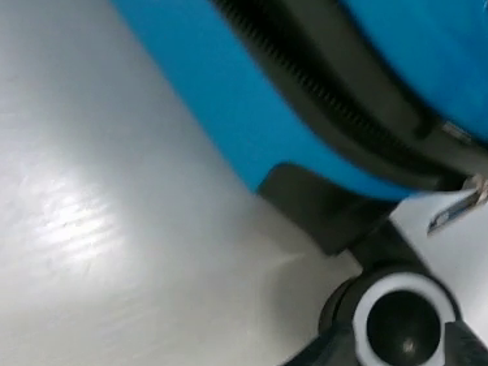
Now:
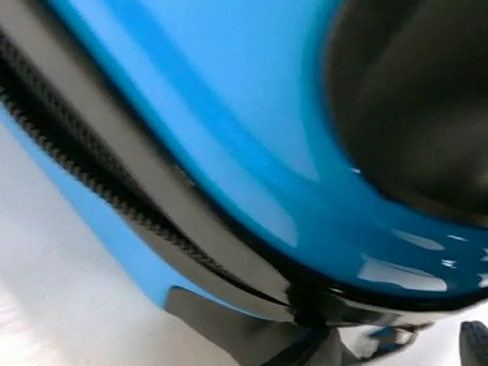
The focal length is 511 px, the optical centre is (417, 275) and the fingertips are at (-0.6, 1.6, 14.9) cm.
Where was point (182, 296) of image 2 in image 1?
[285, 173]
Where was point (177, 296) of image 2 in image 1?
[279, 174]
